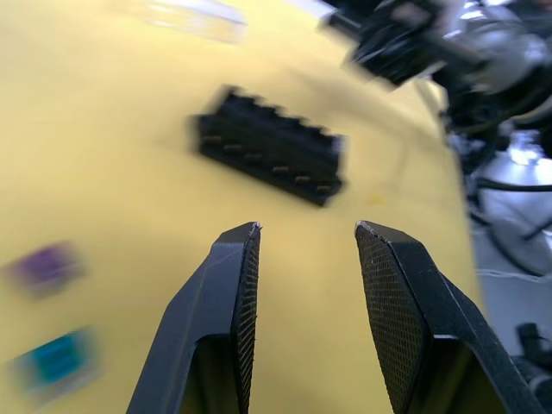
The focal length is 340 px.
Query: Measured from the camera, is point (438, 136) farther than point (15, 353)? Write 1 for yes and 0 for no.
Result: 1
Query: Please give distance of point (438, 136) from point (15, 353).
Result: about 42 cm
Query: What's the distance to point (525, 82) from the camera position?
Result: about 30 cm
Query: Find the depth of point (518, 90).
Result: about 31 cm
Query: depth from camera for point (429, 272)
Result: about 7 cm
Query: Which one is farther, camera-wise: point (88, 365) or point (463, 244)?
Result: point (463, 244)
